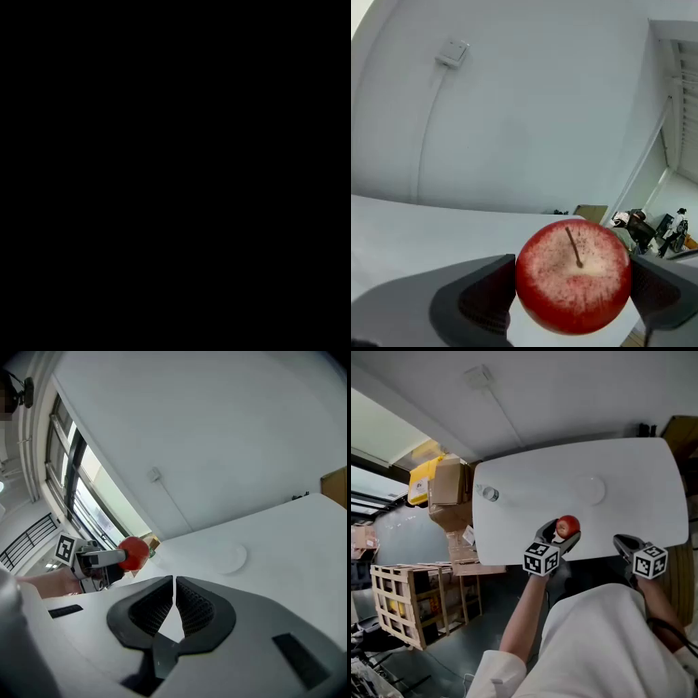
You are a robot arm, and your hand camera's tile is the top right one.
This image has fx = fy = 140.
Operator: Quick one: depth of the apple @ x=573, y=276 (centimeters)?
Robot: 6.2
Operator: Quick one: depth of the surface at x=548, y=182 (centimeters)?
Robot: 82.2
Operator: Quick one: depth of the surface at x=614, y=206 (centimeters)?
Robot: 152.8
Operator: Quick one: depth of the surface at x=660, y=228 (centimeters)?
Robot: 325.6
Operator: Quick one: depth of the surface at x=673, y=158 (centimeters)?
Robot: 258.3
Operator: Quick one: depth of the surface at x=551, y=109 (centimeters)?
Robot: 63.8
